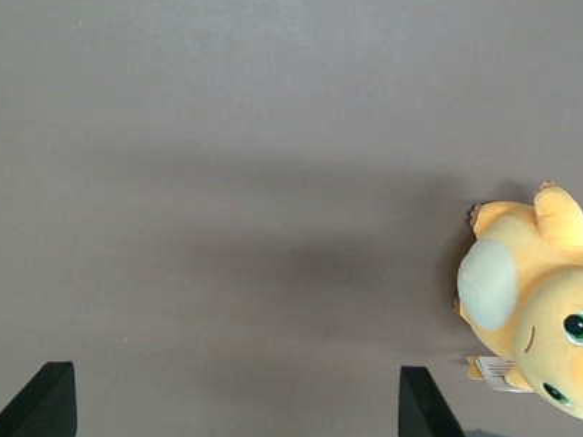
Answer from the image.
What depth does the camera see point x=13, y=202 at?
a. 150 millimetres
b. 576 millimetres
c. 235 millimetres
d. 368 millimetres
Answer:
b
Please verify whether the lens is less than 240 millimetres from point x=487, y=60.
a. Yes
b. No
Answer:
b
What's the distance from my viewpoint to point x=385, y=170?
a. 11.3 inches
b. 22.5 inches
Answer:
b
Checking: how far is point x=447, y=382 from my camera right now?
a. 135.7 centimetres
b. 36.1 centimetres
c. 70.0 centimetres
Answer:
c
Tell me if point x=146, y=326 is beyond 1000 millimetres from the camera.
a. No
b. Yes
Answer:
a
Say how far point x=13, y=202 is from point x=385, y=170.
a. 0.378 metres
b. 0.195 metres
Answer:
a
